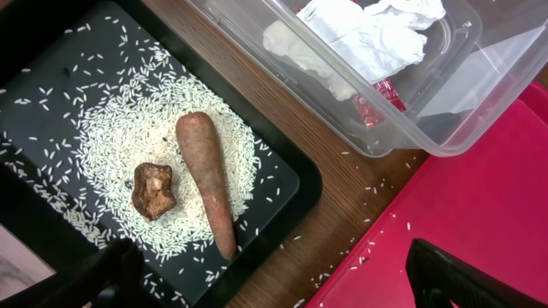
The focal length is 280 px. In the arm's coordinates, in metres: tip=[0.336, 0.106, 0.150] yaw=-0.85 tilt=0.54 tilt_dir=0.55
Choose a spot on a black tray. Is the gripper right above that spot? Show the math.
Black tray: pixel (29, 217)
Where the gripper would land: (255, 205)
Offset right in the image ≈ -0.181 m
Offset up in the image ≈ -0.009 m
Image right, in the arm's axes = (cos(yaw), sin(yaw)) = (cos(-0.85), sin(-0.85)) = (0.660, -0.751)
Image up, in the arm's axes = (-sin(yaw), cos(yaw)) = (0.751, 0.660)
Move = offset right × image right + offset up × image up = -0.181 × (0.660, -0.751) + (-0.009) × (0.751, 0.660) = (-0.126, 0.130) m
New position = tip + move = (0.336, 0.106) + (-0.126, 0.130) = (0.210, 0.236) m
Distance to move = √((-0.126)² + 0.130²) = 0.181 m
Lined up (within 0.02 m)? 0.181 ≥ 0.02, so no
